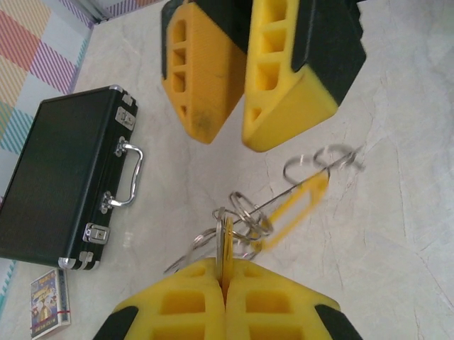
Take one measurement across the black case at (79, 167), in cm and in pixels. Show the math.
True span ≈ 29.2 cm
Edge pixels: (43, 263), (112, 85)
Apparent span = sqrt((112 - 43)^2 + (263 - 85)^2) = 191 px
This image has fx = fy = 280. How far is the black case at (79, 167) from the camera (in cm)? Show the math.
Depth = focal length * true span / apparent span = 280 * 29.2 / 191 = 42.8 cm
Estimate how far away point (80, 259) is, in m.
0.387
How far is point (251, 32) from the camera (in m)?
0.104
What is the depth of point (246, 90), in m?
0.108
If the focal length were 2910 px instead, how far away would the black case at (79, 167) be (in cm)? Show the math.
Depth = focal length * true span / apparent span = 2910 * 29.2 / 191 = 444.9 cm
